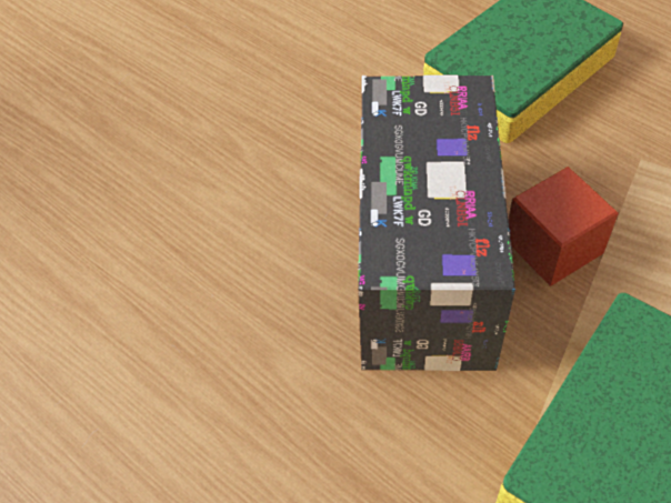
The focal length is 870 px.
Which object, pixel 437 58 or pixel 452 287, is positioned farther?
pixel 437 58

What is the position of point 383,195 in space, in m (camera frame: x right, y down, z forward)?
(0.021, -0.024, 0.376)

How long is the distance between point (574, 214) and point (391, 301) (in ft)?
0.36

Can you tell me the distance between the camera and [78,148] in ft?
1.63

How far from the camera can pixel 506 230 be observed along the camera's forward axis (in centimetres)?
36.3

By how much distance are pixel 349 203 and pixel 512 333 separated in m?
0.11

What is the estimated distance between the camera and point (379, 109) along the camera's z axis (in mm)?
406

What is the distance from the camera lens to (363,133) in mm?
397

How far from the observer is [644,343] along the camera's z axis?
1.197ft

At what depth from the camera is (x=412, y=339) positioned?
381mm

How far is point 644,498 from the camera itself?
1.074ft

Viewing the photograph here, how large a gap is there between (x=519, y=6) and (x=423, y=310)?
236 millimetres

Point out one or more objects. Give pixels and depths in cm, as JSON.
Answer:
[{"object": "sponge", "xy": [530, 50], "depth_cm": 48.8}, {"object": "block", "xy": [560, 225], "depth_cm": 40.6}, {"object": "box", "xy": [432, 225], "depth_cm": 36.5}]

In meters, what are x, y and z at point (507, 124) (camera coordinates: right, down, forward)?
(0.093, -0.068, 0.471)

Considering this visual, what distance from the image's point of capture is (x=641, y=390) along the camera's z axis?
35.3cm

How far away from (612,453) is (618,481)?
0.036ft
